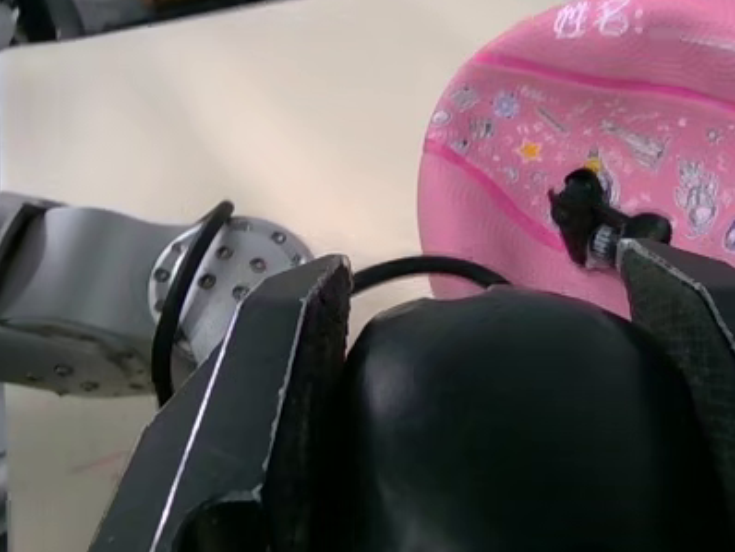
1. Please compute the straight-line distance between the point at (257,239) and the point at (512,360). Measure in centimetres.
Roughly 17.1 cm.
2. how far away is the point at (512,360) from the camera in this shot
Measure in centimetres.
Roughly 7.3 cm.
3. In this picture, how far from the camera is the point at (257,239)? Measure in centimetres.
Roughly 23.5 cm.
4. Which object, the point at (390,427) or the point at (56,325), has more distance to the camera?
The point at (56,325).
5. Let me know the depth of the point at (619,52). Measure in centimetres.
Roughly 23.3 cm.
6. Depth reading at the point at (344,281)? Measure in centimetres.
Roughly 9.1 cm.
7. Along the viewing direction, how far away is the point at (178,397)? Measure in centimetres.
Roughly 6.7 cm.
